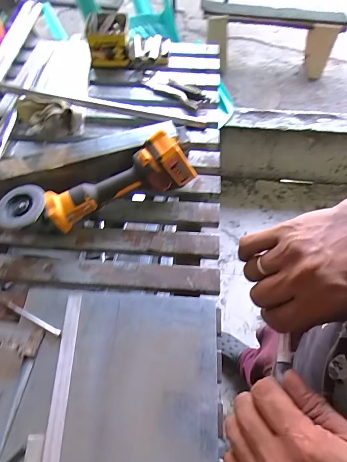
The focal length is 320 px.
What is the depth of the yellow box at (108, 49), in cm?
90.7
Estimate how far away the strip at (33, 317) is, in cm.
55.6
